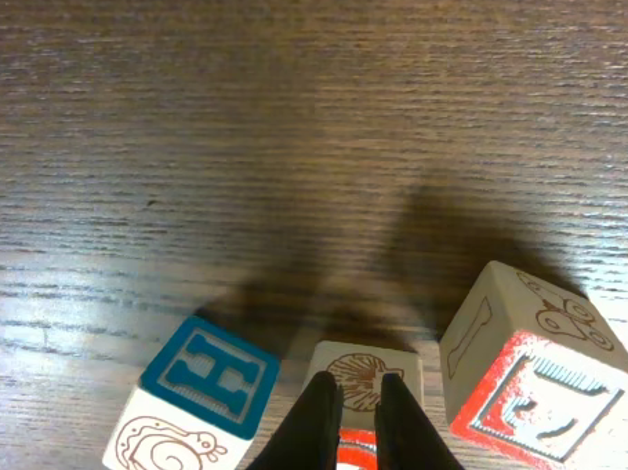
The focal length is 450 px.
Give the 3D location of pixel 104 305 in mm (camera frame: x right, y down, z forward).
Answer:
(-61, 21, 137)

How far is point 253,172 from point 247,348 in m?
0.050

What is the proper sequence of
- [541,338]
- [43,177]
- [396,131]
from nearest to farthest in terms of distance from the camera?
[541,338] < [396,131] < [43,177]

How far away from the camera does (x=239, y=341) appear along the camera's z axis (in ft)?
0.425

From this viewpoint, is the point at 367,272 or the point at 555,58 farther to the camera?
the point at 367,272

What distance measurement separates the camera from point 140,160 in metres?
0.117

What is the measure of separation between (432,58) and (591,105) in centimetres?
3.6

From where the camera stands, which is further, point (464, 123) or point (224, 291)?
point (224, 291)

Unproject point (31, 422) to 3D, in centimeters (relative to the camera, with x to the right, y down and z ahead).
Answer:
(-9.6, 6.4, 16.3)

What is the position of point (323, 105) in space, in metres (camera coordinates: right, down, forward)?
(0.002, -0.030, 0.103)

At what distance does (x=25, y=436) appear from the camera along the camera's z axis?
16.6cm

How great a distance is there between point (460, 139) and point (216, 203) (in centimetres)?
6.3

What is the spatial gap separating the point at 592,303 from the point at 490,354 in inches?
1.63

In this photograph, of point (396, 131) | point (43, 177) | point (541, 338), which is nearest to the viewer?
point (541, 338)

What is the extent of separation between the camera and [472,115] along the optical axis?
9.7 centimetres

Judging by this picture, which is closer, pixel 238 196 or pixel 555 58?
pixel 555 58

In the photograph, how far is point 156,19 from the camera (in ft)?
0.338

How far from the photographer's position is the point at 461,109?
3.83 inches

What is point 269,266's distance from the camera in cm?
12.2

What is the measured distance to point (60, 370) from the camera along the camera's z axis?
0.493 ft

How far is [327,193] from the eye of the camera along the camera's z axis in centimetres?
11.1

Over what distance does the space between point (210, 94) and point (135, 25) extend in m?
0.022

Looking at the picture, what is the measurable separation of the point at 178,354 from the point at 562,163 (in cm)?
10.3
